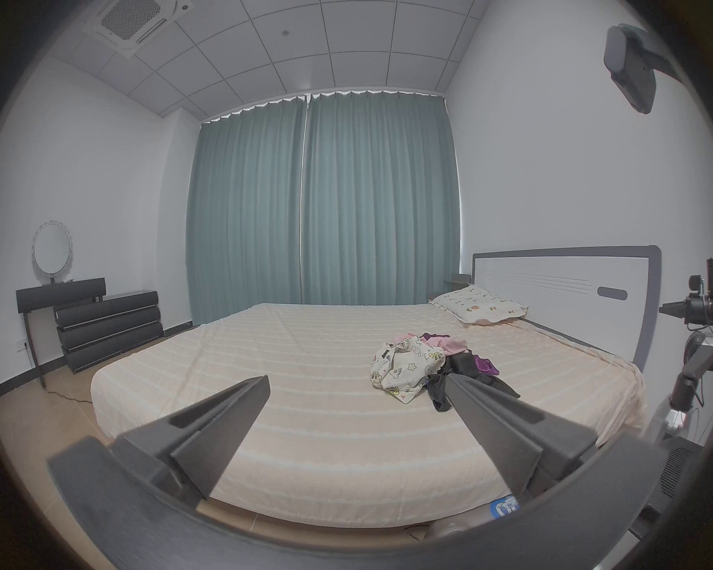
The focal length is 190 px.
pixel (x=186, y=370) z-depth (metres): 0.51
pixel (x=435, y=169) distance from viewpoint (metres): 1.82
depth at pixel (x=443, y=251) (metres): 1.95
pixel (x=398, y=193) camera distance (metres): 1.87
